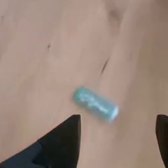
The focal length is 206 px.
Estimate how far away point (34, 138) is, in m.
0.26
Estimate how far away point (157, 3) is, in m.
0.38
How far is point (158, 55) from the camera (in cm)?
36.6
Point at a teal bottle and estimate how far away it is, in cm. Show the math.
Location: (95, 104)
Edges: (74, 91), (116, 116)
Size in pixels = sqrt((116 - 74)^2 + (116 - 91)^2) = 49 px
Physical size ≈ 7.4 cm
Distance from the camera = focal length * physical size / size in pixels = 206 * 7.4 / 49 = 31.1 cm
